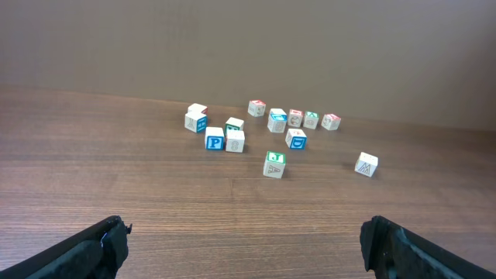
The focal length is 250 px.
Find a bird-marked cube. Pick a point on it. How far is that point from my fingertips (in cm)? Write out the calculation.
Where the fingertips would meet: at (246, 229), depth ≈ 9.5 cm
Bird-marked cube: at (274, 165), depth ≈ 39.8 cm
Ahead = object depth - fingertip depth = 39.8 - 9.5 = 30.3 cm
Right of the fingertips ≈ 4.1 cm
Down from the fingertips ≈ 0.6 cm
Total distance = sqrt(ahead^2 + right^2 + down^2) = sqrt(30.3^2 + 4.1^2 + 0.6^2) = 30.6 cm
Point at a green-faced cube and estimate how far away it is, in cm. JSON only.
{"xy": [311, 120], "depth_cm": 58.8}
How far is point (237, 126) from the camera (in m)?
0.48
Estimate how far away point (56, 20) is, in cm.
48.0
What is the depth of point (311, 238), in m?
0.31
